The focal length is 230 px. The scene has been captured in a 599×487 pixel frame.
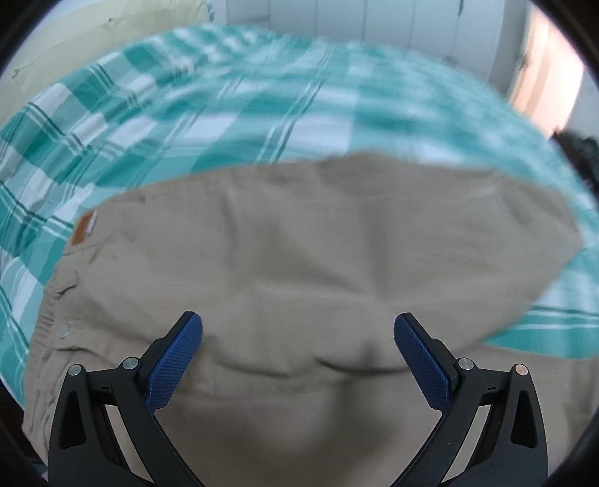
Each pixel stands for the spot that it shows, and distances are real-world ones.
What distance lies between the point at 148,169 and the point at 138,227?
12.0cm

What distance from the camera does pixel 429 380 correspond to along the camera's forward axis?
67 millimetres

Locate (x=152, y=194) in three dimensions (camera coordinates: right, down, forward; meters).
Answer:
(-0.164, -0.060, 0.224)

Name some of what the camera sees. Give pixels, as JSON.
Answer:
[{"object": "brown label", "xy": [83, 225]}]

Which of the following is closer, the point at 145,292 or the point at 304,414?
the point at 304,414

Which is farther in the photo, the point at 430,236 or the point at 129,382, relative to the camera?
the point at 430,236

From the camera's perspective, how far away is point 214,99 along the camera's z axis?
14.10 inches

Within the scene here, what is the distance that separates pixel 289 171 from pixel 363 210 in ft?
0.298

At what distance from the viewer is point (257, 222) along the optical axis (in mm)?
195

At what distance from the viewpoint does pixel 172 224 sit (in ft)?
0.642

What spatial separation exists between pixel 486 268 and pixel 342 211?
153 millimetres

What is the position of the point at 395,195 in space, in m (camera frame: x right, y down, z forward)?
(0.103, -0.055, 0.222)

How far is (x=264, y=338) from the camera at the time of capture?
0.140 m

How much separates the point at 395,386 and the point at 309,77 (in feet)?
1.920

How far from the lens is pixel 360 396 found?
0.123 metres

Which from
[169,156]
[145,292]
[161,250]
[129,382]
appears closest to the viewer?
[129,382]

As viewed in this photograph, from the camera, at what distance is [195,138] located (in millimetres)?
289

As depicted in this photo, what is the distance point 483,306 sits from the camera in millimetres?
137
